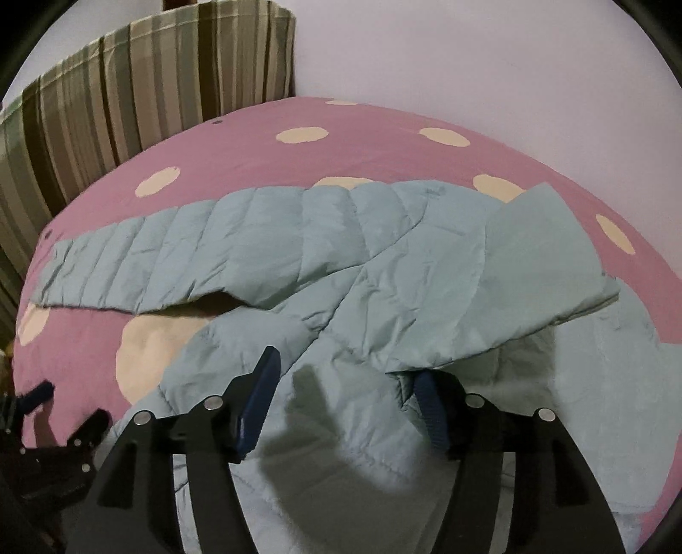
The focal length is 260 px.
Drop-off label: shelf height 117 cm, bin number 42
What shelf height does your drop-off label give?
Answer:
The label gives a shelf height of 117 cm.
Am I right that the pale blue-green quilted jacket at (384, 264) is closer to the camera than point (338, 218), or not?
Answer:
Yes.
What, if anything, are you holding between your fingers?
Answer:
I'm not clearly holding anything; there's just fabric beneath and beyond my fingers.
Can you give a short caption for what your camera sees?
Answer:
A pale blue-green quilted jacket lies spread out on a pink surface with cream spots.
what depth is point (235, 111) at
Use centimeters.
Answer:
67.2 cm.
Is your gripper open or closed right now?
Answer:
It's open.
How far back from the lens is point (393, 303)? Use centimeters.
Answer:
18.3 cm.
Determine the distance from the pale blue-green quilted jacket at (384, 264) to point (378, 495). Use centimeters.
Answer:
16.4 cm.
